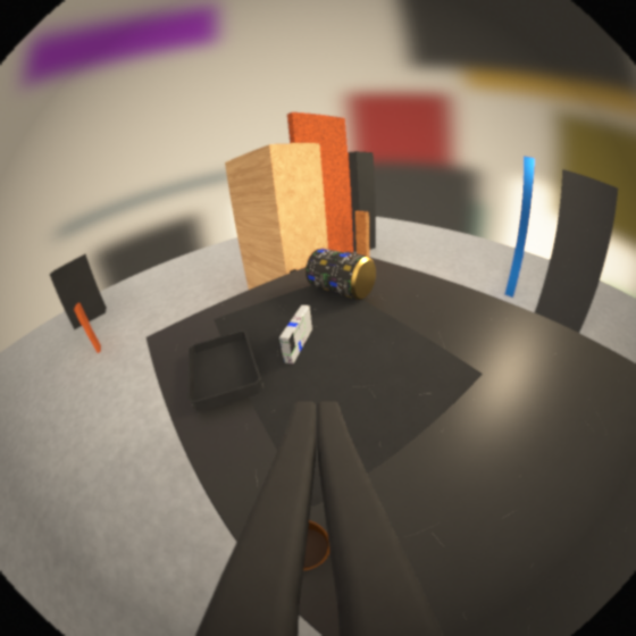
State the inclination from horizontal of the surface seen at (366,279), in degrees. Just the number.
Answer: 90
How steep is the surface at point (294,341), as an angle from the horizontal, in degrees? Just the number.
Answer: 90
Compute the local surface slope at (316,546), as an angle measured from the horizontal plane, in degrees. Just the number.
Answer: 0
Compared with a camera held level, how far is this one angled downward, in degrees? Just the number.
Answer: 32
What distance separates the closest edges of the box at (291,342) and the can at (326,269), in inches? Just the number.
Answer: 3
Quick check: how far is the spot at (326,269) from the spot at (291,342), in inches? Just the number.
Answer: 7
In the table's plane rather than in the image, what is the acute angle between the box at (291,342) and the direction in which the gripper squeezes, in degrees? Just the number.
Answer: 72
